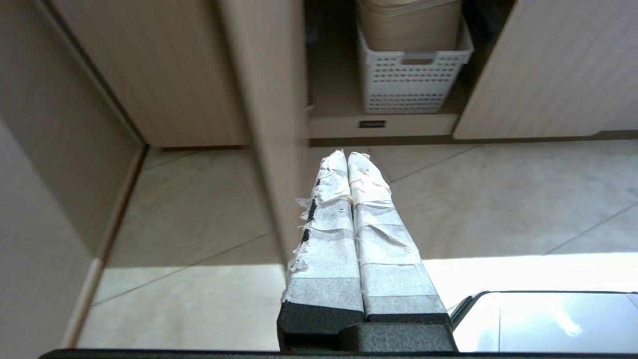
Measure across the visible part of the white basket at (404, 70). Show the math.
True span ≈ 24.3 cm
Edges: (361, 74), (462, 65)
Apparent span = √((462 − 361)² + (74 − 65)²) = 101 px
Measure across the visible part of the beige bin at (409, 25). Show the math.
True span ≈ 23.6 cm
Edges: (360, 25), (458, 25)
Apparent span = 458 − 360 = 98 px
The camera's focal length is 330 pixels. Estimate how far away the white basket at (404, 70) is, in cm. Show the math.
Distance from the camera = focal length × true span / apparent span = 330 × 24.3 / 101 = 79.4 cm
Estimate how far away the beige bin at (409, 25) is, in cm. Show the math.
Distance from the camera = focal length × true span / apparent span = 330 × 23.6 / 98 = 79.5 cm
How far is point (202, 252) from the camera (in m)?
0.78
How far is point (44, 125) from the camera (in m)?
0.61
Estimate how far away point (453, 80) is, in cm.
82.7
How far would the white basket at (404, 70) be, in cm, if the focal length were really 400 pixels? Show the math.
Distance from the camera = focal length × true span / apparent span = 400 × 24.3 / 101 = 96.2 cm
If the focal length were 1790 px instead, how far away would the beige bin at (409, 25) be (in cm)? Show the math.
Distance from the camera = focal length × true span / apparent span = 1790 × 23.6 / 98 = 431.1 cm
